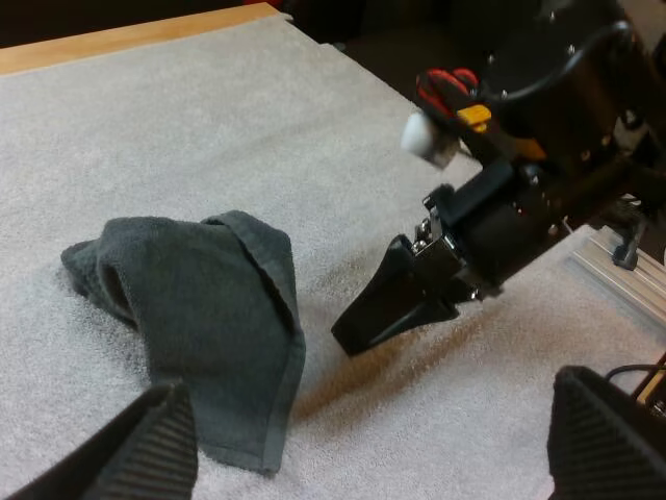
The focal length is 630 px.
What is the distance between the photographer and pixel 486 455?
470 millimetres

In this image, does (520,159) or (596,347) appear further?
(596,347)

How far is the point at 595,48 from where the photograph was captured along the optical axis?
29.2 centimetres

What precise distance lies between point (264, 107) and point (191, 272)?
14.79 inches

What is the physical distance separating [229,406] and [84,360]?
10.9 cm

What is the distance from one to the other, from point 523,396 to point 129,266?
0.323 metres

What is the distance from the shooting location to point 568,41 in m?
0.302

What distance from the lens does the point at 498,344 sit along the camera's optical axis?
21.74 inches

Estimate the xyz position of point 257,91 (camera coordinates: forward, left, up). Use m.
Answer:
(0.759, 0.106, 0.203)

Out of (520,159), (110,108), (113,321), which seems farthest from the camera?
(110,108)

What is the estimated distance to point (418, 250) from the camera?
0.350 meters

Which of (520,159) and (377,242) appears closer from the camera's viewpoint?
(520,159)

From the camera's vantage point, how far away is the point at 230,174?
25.05 inches

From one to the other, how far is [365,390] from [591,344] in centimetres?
22.7

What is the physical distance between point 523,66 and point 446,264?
0.108 meters

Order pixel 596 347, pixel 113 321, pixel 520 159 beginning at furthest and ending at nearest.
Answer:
pixel 596 347
pixel 113 321
pixel 520 159

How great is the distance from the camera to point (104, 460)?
0.078m

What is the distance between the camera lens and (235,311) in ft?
1.414

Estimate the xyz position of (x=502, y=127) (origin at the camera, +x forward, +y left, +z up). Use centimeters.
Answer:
(33.1, -8.1, 7.0)

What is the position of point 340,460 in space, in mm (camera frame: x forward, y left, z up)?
(441, 4, -138)

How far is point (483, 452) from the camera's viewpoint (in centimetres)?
47.1

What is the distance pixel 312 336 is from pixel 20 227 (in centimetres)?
25.8
